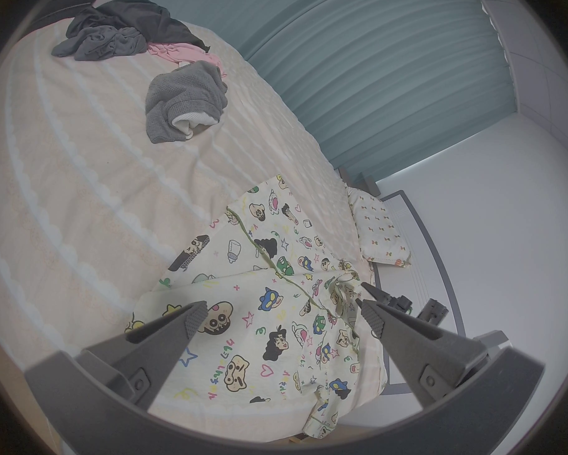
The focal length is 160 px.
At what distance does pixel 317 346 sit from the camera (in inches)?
12.04

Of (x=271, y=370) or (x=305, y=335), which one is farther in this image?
(x=305, y=335)

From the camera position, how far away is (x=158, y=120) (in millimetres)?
188

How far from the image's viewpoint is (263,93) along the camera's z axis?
683 mm

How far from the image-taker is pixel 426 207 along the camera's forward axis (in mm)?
1013

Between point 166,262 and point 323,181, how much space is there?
788 mm

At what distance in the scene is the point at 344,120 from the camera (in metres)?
1.20

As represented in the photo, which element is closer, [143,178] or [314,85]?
[143,178]

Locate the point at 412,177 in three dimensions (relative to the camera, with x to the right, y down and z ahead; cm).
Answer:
(124.3, -47.1, 125.9)

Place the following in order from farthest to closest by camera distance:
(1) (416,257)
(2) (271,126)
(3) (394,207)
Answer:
(3) (394,207), (1) (416,257), (2) (271,126)

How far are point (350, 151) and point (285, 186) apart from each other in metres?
1.34

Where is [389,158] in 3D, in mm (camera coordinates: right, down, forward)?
(1083, -704, 1390)

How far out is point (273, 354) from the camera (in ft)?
0.73

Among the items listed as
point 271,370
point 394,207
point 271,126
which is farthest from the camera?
point 394,207

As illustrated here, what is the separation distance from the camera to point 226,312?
195 millimetres

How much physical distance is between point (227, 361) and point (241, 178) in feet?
1.03

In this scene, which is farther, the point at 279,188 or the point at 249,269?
the point at 279,188

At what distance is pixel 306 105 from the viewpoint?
45.17 inches

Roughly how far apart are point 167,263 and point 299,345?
0.877ft

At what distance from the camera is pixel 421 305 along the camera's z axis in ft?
2.25

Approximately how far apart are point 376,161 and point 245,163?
5.298ft

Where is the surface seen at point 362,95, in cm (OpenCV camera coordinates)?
(64.9, -107.3, 100.4)

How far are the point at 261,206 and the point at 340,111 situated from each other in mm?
1346
